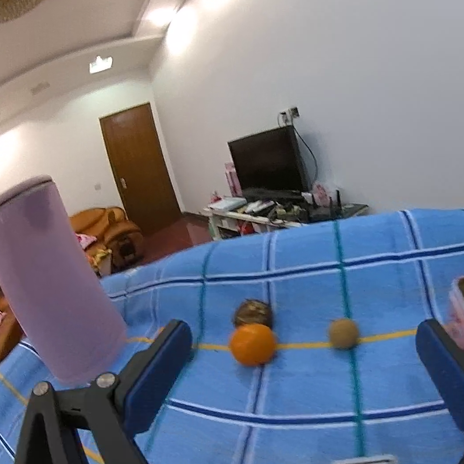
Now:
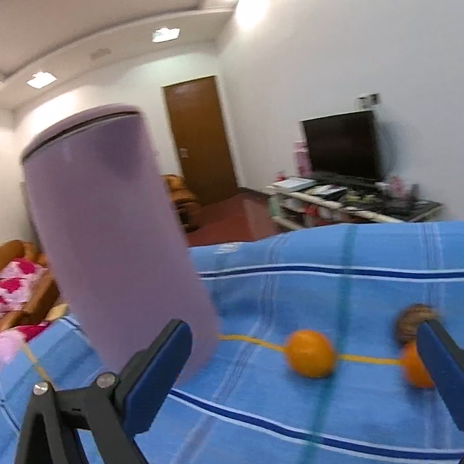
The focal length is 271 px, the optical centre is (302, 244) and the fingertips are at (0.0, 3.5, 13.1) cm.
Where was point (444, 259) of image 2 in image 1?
[277, 261]
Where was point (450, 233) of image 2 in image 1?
[288, 238]
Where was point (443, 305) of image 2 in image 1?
[274, 299]
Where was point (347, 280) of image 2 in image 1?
[204, 287]
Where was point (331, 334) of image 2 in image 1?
[195, 330]
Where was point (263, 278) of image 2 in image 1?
[152, 292]
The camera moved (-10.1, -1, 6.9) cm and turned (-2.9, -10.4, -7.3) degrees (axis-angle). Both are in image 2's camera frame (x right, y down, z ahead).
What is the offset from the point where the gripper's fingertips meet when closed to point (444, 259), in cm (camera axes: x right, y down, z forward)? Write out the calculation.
Same point in image 1: (277, 261)
Lens distortion: too large to triangulate
Depth ≈ 22.2 cm
Right of the camera ≈ 12.9 cm
Down from the camera ≈ 1.3 cm
Offset = (right, down, depth) − fingertips = (12.9, 1.3, 22.2) − (0.0, 3.5, 13.1) = (12.9, -2.2, 9.1) cm
Between the fingers? no
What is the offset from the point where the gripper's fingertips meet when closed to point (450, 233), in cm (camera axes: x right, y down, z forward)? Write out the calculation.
Same point in image 1: (288, 238)
Lens distortion: too large to triangulate
Depth ≈ 23.4 cm
Right of the camera ≈ 14.2 cm
Down from the camera ≈ -1.0 cm
Offset = (right, down, depth) − fingertips = (14.2, -1.0, 23.4) − (0.0, 3.5, 13.1) = (14.2, -4.5, 10.3) cm
Between the fingers? no
